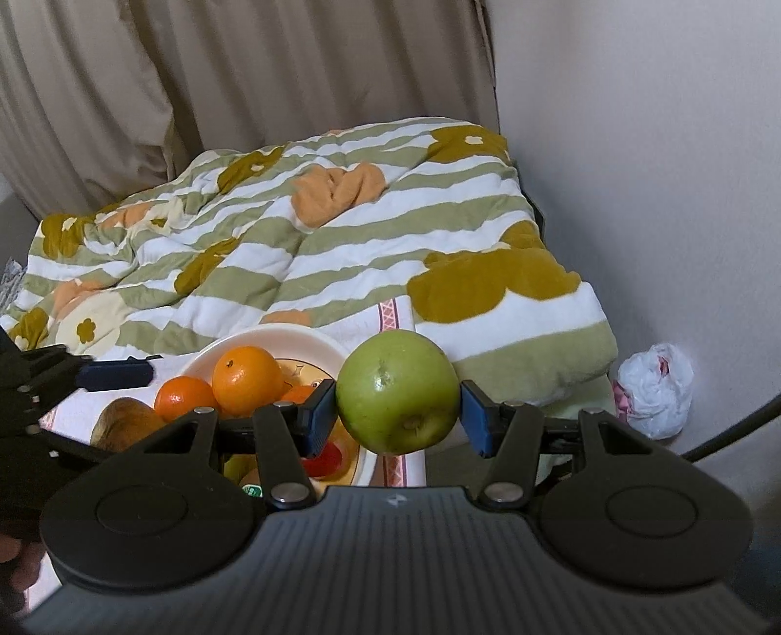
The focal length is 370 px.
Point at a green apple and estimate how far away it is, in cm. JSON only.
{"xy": [397, 387], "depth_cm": 11.9}
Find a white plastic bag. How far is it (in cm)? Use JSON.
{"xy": [657, 378], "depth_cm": 47.4}
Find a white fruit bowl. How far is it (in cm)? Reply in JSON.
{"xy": [283, 340], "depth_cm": 29.6}
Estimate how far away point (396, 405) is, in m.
0.117
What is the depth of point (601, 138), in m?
0.571
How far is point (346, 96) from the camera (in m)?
1.148
